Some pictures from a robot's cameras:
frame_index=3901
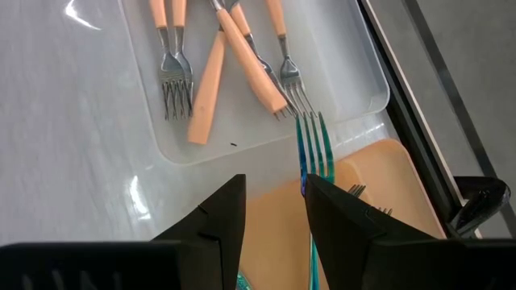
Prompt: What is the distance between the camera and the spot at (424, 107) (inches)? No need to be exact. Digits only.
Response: 51

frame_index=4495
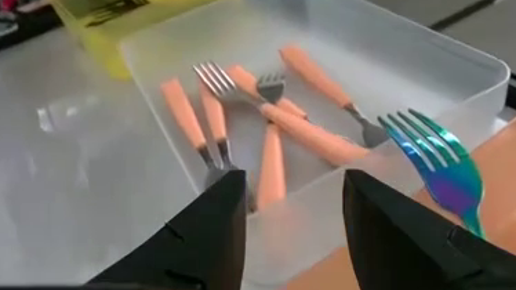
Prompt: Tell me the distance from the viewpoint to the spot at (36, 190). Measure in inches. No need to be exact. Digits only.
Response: 14

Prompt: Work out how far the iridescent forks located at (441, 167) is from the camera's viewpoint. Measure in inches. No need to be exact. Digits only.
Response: 8

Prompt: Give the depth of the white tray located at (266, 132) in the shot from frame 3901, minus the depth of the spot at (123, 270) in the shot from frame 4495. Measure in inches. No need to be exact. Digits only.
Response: 8

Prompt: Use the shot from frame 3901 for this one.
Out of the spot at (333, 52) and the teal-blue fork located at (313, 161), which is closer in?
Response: teal-blue fork located at (313, 161)

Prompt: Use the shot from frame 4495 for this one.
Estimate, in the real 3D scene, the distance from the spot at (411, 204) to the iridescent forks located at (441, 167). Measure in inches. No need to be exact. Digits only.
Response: 5

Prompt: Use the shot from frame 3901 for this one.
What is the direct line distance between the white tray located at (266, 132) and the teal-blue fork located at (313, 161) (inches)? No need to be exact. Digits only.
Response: 3

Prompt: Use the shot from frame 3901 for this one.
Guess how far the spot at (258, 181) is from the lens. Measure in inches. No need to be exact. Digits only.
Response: 10

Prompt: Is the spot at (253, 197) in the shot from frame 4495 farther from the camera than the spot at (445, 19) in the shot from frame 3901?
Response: no

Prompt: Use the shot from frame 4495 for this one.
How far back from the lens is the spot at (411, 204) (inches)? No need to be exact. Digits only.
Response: 3

